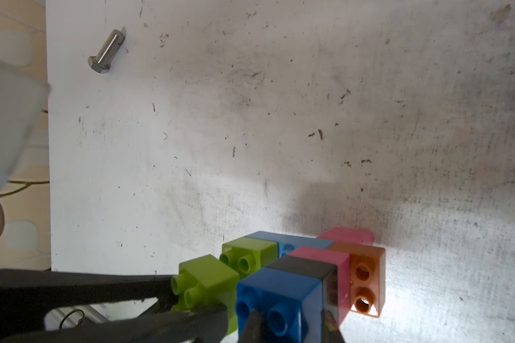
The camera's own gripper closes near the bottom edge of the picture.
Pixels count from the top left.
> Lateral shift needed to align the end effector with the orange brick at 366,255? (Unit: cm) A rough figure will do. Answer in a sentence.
It's 4 cm to the right.
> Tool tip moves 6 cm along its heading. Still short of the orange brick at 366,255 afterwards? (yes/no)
no
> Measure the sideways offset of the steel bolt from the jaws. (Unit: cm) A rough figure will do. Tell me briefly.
Around 28 cm to the left.
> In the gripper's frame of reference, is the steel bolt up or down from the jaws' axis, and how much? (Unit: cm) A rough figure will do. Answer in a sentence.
Moving 8 cm up aligns it.
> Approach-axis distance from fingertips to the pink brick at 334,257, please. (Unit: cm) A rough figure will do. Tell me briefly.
Close to 4 cm.
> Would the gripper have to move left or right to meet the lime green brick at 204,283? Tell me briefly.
My answer: left.
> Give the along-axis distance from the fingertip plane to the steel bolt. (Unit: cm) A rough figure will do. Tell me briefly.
32 cm from the fingertips.
